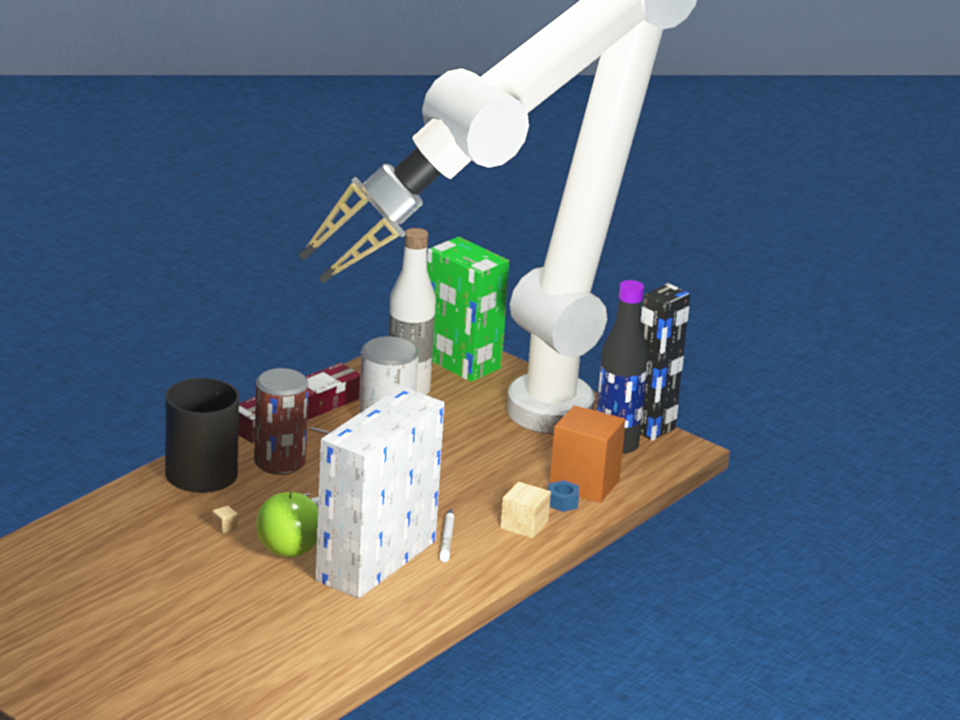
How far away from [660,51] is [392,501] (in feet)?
11.363

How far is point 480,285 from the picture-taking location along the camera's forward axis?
3.563m

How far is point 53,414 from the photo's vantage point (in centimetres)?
487.1

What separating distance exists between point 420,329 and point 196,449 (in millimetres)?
384

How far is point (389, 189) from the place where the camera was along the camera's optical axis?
317.3 cm

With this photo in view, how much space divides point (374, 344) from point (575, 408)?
0.282m

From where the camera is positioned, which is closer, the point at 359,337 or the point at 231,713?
the point at 231,713

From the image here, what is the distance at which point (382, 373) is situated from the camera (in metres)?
3.444

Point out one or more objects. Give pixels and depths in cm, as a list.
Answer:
- block [525, 509]: 327.9 cm

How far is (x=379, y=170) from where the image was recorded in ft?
10.428

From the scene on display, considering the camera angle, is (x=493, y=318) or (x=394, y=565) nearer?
(x=394, y=565)

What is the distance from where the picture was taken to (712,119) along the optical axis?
6.254 metres

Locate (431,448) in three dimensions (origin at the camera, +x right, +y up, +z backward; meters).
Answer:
(-0.058, -0.105, -3.188)

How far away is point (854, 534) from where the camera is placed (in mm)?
4675

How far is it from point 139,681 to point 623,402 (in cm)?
79.2

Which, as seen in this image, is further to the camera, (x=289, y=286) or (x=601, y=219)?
(x=289, y=286)

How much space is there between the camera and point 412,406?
3164 mm

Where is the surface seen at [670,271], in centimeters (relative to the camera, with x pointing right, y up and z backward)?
(39.4, 18.3, -553.9)
